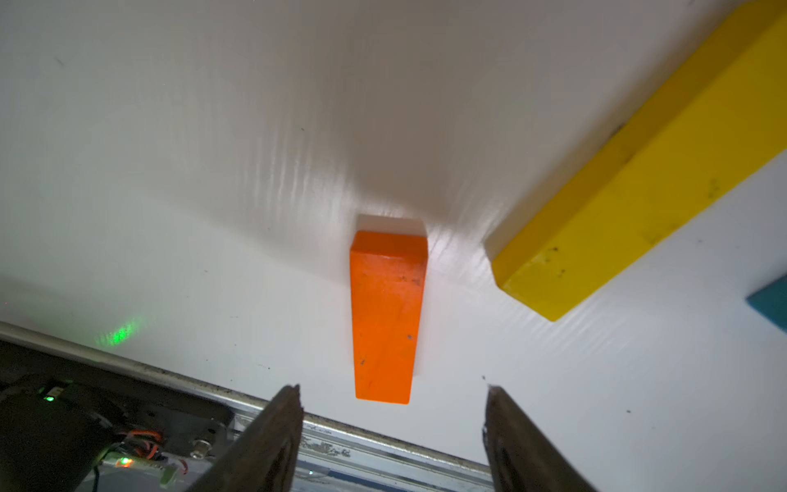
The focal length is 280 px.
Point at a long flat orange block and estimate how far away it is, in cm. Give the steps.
Position in the image: (385, 314)
Opposite edges: (351, 307), (421, 313)
Size in the image = √((421 - 351)² + (313 - 307)²) = 70 px
Real size ≈ 2.8 cm
Depth = focal length · real size / size in the image = 280 · 2.8 / 70 = 11.2 cm
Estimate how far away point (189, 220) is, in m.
0.115
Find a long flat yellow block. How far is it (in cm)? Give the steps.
Position in the image: (638, 170)
Opposite edges: (617, 109), (696, 215)
Size in the image = √((696 - 617)² + (215 - 109)²) = 132 px
Real size ≈ 3.7 cm
Depth = focal length · real size / size in the image = 280 · 3.7 / 132 = 7.8 cm
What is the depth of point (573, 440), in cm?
17.2
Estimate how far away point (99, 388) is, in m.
0.167
